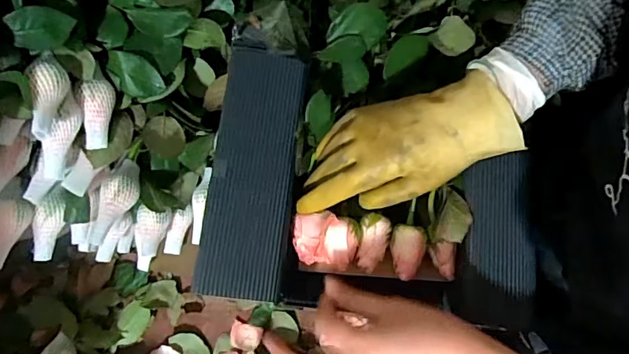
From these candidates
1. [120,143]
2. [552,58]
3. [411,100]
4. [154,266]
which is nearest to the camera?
[552,58]

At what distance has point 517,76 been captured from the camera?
0.365 meters

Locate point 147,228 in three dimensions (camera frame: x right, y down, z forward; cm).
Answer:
(-16.8, 5.2, 48.9)

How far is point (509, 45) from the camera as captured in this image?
381mm

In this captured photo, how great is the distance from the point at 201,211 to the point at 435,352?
0.299 meters

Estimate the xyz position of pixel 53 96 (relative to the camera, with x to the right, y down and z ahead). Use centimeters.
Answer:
(-20.7, -6.3, 39.1)

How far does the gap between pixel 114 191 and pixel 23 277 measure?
0.207m

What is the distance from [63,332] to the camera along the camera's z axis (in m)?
0.526

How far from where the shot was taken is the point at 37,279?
0.560 metres

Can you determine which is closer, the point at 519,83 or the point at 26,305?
the point at 519,83

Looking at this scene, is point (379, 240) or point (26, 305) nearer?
point (379, 240)

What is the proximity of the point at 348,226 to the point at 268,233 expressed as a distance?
69mm

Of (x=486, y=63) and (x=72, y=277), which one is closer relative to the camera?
(x=486, y=63)

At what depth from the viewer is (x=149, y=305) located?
1.804 ft

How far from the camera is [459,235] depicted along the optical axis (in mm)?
392

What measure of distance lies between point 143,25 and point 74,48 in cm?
6.7

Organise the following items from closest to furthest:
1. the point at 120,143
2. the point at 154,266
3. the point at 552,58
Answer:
the point at 552,58 < the point at 120,143 < the point at 154,266

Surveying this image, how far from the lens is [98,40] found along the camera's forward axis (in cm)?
43.4

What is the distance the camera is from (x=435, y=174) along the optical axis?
1.271 feet

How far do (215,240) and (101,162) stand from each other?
144 mm

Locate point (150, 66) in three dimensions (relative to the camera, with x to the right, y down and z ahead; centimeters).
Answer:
(-15.0, -10.1, 44.7)

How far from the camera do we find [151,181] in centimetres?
49.6

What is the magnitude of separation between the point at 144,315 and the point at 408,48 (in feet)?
1.353
